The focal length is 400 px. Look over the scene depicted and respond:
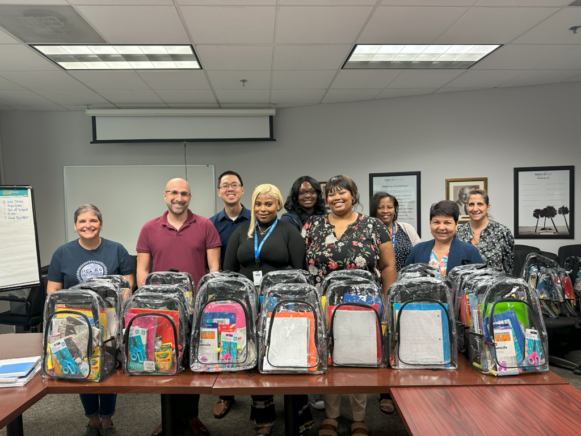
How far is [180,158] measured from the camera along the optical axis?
582 cm

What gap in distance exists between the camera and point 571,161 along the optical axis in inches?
196

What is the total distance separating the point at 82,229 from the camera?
2447mm

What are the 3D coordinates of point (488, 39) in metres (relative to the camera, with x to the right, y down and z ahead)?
(1.74, -1.56, 3.52)

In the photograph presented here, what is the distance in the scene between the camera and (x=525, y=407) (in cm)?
132

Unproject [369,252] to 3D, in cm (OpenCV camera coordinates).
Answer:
(44, 19, 224)

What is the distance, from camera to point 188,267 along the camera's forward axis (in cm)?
254

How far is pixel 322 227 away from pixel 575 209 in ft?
13.9

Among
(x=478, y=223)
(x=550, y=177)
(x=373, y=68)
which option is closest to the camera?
(x=478, y=223)

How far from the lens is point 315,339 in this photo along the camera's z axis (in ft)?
5.13

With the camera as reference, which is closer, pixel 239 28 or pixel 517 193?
pixel 239 28

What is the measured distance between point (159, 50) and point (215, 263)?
85.2 inches

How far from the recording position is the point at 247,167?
19.1 ft

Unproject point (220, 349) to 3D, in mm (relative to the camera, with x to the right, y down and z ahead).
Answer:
(-277, 519, 1588)

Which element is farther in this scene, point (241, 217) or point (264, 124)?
point (264, 124)

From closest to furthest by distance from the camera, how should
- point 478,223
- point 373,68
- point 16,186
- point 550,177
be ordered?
point 16,186
point 478,223
point 373,68
point 550,177

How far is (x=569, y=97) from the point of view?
16.2 ft

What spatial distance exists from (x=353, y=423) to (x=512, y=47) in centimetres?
353

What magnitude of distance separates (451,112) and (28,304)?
526cm

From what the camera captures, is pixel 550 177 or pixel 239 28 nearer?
pixel 239 28

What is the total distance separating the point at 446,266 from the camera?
91.8 inches

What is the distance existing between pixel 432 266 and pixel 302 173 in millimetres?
3786

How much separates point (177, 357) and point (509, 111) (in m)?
5.13
